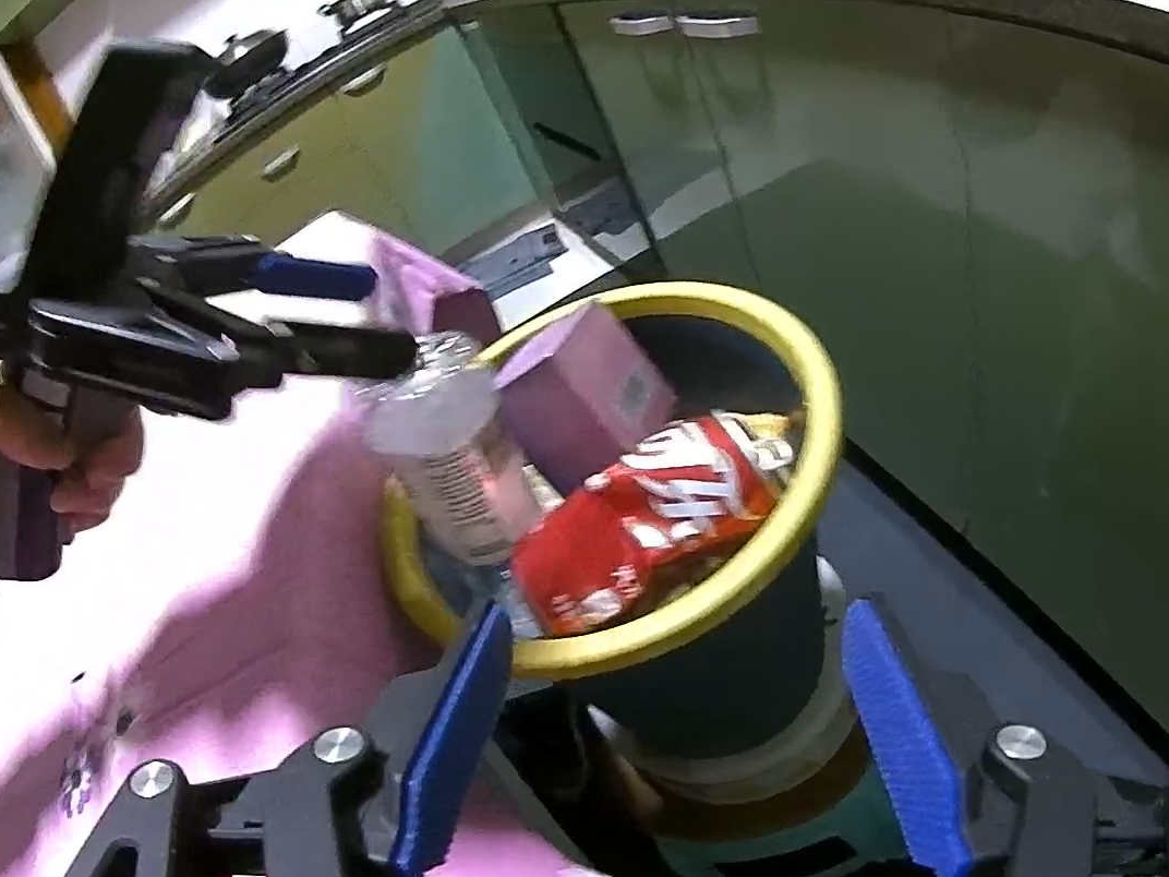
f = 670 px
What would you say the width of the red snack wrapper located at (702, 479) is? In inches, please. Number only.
1.8

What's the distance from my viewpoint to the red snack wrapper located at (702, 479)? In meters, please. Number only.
0.258

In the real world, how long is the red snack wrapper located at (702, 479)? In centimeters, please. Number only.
12.7

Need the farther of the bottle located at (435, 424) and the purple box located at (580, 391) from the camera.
purple box

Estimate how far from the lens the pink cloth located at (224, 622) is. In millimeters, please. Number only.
249

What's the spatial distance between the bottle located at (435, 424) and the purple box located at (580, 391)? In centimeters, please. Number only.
8.0

